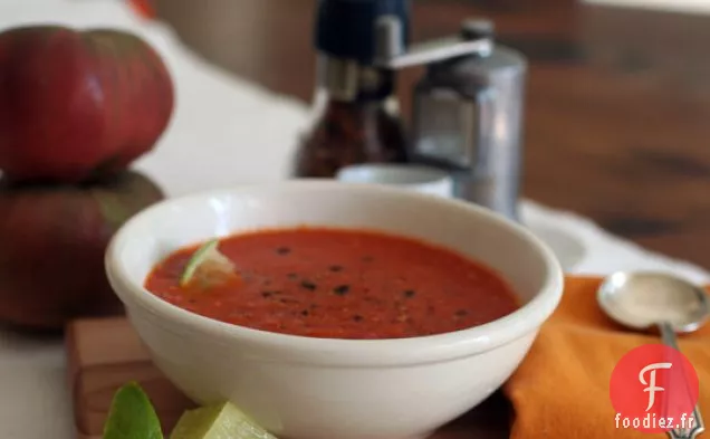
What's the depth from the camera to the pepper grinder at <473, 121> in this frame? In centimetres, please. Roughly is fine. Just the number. 80
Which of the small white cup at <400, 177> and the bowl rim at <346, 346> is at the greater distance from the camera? small white cup
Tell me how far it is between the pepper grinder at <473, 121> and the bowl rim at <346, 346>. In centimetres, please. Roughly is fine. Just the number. 27
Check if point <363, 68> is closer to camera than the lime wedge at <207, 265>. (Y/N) N
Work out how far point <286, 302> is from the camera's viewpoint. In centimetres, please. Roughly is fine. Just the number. 62
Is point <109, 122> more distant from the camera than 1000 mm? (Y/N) N
